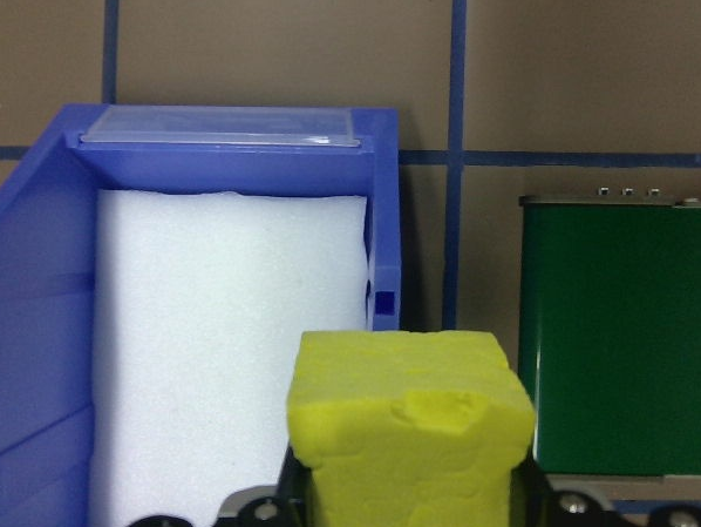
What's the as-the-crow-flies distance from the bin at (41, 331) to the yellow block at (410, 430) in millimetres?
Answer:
246
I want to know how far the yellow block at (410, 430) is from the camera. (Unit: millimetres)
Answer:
129
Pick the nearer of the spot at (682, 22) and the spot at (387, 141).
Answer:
spot at (387, 141)
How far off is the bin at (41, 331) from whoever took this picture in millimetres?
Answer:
296
